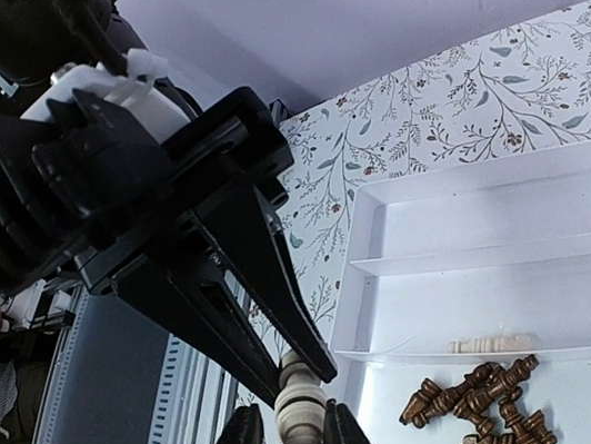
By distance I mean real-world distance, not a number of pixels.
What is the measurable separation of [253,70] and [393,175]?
1.066ft

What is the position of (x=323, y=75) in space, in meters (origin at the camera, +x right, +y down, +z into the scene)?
(0.047, -0.237, 0.582)

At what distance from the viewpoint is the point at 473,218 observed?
31.0cm

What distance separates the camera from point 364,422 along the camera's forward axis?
272mm

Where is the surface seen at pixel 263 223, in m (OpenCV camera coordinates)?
(-0.010, 0.000, 0.123)

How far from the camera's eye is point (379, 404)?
0.27m

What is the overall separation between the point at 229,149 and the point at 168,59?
21.43 inches

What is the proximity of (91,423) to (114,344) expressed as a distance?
0.458 ft

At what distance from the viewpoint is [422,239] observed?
33.2 cm

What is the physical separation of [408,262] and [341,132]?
235 millimetres

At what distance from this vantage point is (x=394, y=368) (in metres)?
0.28

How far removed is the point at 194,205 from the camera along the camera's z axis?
12.0 cm

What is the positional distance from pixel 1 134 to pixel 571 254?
0.32 m

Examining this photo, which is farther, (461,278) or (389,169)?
(389,169)

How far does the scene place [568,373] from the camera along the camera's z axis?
0.20 meters

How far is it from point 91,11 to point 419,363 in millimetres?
300

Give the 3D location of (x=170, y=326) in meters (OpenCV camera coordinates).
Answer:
(-0.043, 0.036, 0.121)

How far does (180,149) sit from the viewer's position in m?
0.13

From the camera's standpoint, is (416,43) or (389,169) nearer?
(389,169)

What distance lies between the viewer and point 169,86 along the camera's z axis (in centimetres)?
15.7

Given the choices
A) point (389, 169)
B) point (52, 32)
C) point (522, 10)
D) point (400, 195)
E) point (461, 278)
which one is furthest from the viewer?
point (522, 10)

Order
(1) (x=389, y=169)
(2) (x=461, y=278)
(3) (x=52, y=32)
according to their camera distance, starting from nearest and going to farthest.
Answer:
(3) (x=52, y=32) → (2) (x=461, y=278) → (1) (x=389, y=169)
